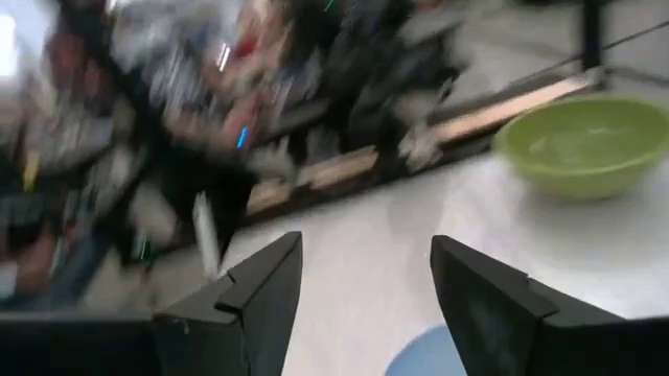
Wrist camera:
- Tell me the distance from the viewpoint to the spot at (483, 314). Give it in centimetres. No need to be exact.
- 8 cm
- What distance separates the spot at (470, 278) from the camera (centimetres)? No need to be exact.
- 8 cm
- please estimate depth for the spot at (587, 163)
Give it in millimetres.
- 462 mm
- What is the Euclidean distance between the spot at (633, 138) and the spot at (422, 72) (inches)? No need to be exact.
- 12 in
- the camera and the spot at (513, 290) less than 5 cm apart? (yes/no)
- No
